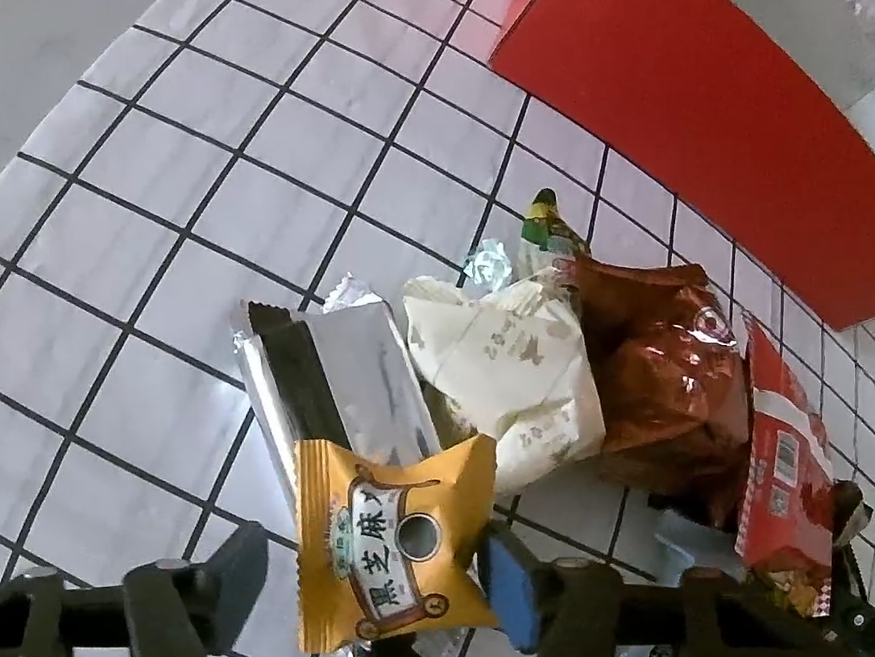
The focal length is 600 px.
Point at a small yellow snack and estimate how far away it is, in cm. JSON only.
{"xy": [387, 535], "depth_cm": 13.7}
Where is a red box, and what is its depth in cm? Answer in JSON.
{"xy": [664, 18], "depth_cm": 18.6}
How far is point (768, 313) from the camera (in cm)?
28.2
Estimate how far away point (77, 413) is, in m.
0.17
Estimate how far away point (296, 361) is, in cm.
17.1
